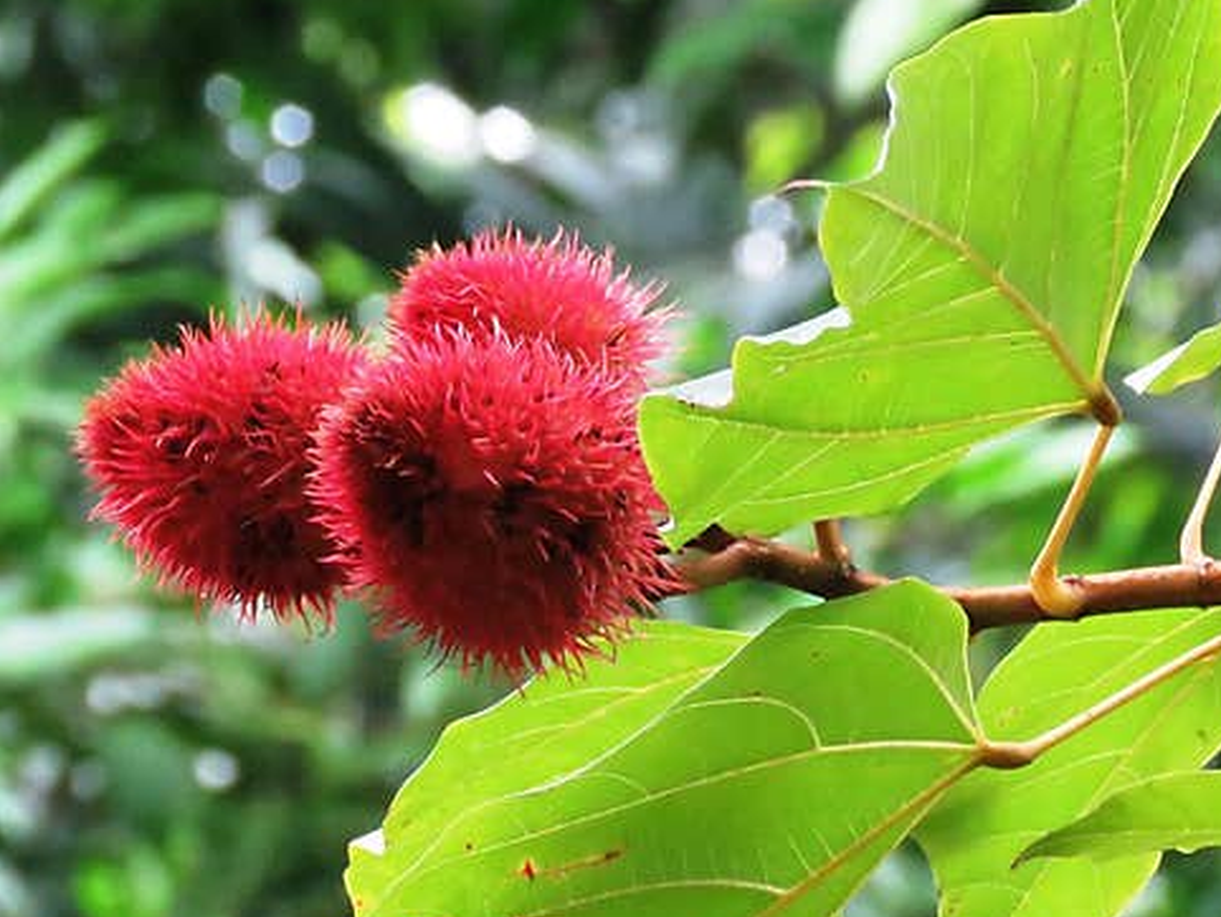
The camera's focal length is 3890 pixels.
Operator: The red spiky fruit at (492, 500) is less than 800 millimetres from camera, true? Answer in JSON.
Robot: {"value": true}
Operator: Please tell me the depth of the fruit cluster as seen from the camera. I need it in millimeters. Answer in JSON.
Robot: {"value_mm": 435}
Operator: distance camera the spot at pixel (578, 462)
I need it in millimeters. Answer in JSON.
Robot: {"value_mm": 443}
